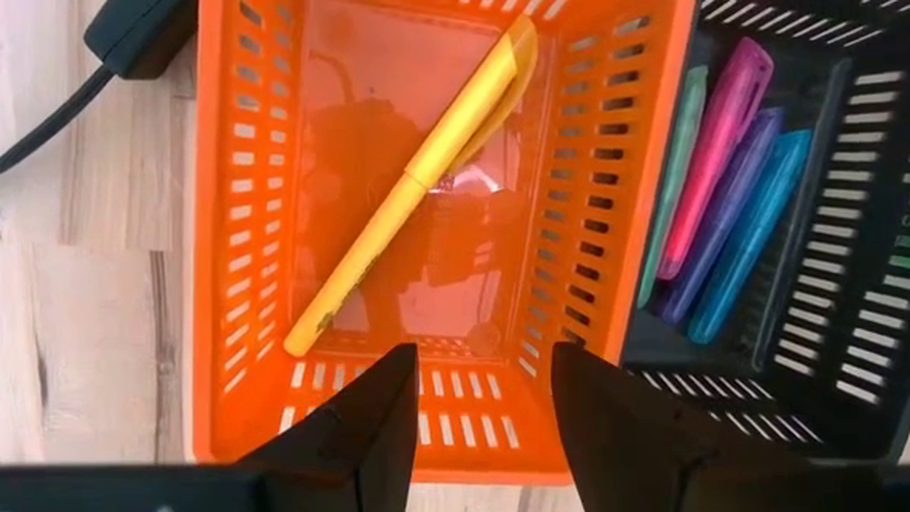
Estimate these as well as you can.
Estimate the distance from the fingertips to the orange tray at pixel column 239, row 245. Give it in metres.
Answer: 0.074 m from the fingertips.
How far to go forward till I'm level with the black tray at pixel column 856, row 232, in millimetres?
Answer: 81 mm from the fingertips.
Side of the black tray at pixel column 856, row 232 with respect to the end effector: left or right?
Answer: Right.
